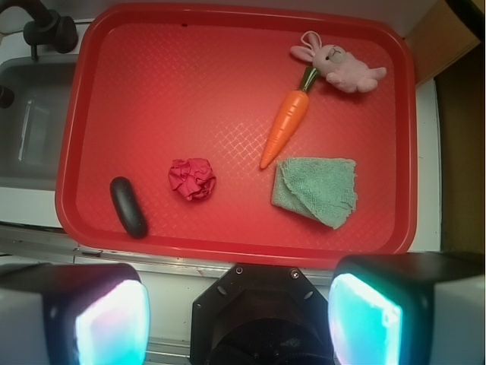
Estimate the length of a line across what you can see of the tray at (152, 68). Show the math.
Physical size ≈ 40.7 cm
Edges: (67, 118), (416, 151)
Size in pixels = √((416 − 67)² + (151 − 118)²) = 351 px
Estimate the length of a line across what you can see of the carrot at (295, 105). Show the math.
Physical size ≈ 13.3 cm
Edges: (260, 167), (316, 69)
Size in pixels = √((316 − 260)² + (167 − 69)²) = 113 px
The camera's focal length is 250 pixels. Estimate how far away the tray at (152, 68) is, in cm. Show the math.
Distance = focal length × physical size / size in pixels = 250 × 40.7 / 351 = 29.0 cm
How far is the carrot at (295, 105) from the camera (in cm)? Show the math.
Distance = focal length × physical size / size in pixels = 250 × 13.3 / 113 = 29.4 cm
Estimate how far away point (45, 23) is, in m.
0.276
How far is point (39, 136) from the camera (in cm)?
30.1
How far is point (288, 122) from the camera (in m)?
0.277
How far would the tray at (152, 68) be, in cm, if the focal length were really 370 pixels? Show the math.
Distance = focal length × physical size / size in pixels = 370 × 40.7 / 351 = 42.9 cm
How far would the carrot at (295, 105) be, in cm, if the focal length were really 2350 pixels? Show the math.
Distance = focal length × physical size / size in pixels = 2350 × 13.3 / 113 = 276.6 cm
